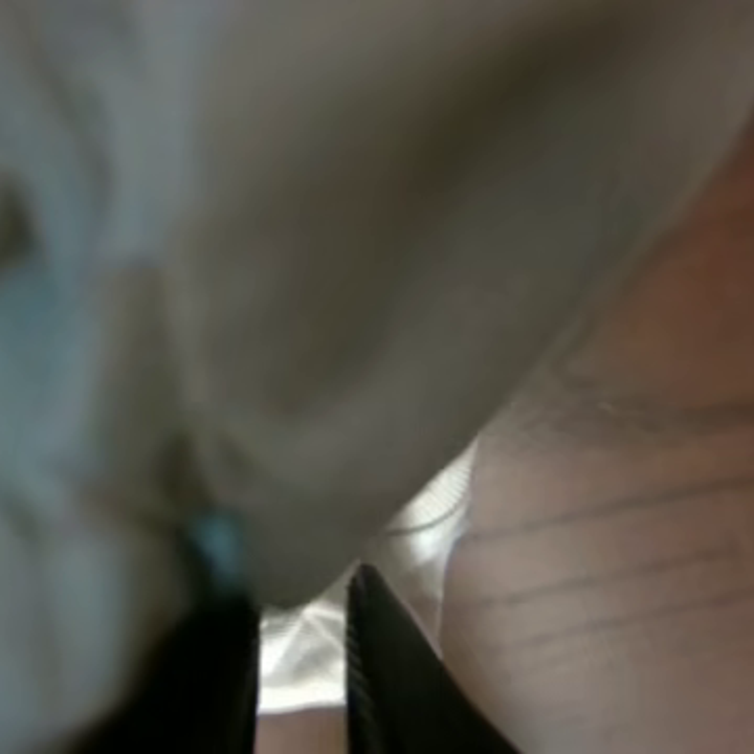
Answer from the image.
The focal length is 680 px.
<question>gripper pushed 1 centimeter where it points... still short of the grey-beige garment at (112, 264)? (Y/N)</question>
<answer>Y</answer>
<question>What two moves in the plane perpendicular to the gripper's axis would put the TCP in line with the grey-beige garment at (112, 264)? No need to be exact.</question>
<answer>left by 3 centimeters, then up by 4 centimeters</answer>
